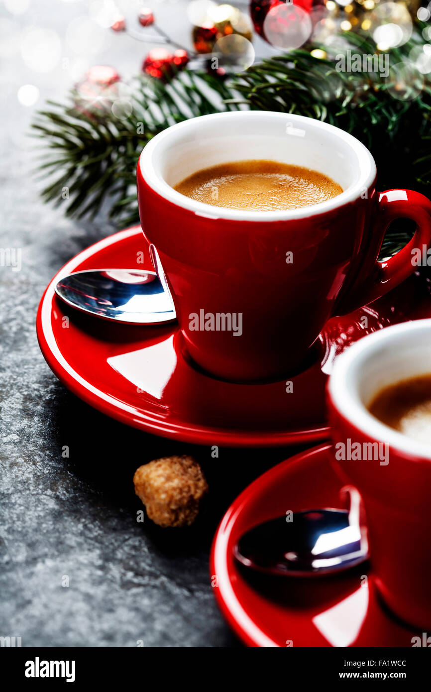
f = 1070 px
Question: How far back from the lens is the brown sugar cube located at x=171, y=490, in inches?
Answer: 10.9

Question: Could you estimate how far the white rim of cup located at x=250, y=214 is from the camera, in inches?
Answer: 11.0

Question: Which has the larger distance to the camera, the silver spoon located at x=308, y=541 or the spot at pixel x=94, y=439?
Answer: spot at pixel x=94, y=439

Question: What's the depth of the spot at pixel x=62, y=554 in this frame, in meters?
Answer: 0.277

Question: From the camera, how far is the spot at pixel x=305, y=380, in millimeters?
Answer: 318

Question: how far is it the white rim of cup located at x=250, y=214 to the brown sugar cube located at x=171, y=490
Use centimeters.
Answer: 7.5

